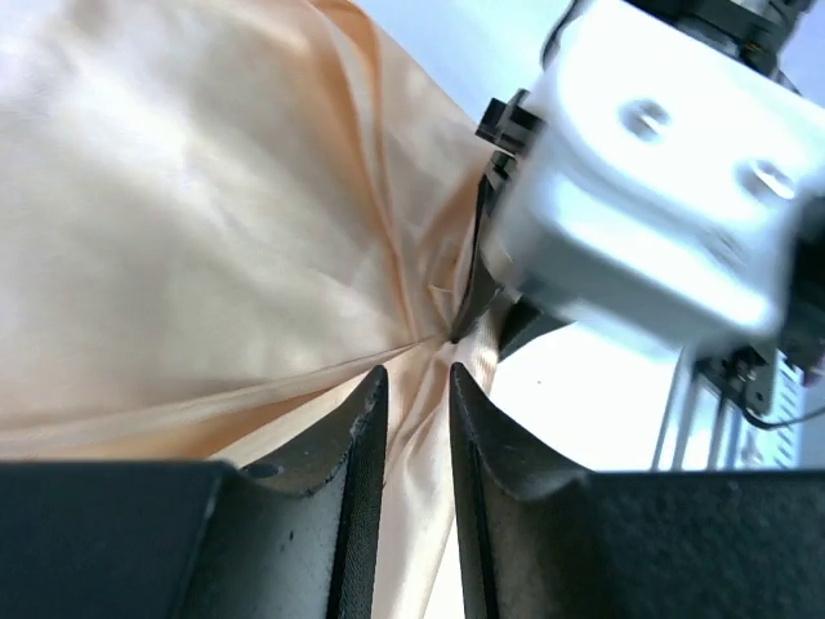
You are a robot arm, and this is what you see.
left or right to line up w/ the beige cloth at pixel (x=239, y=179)? Answer in JSON.
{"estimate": "left"}
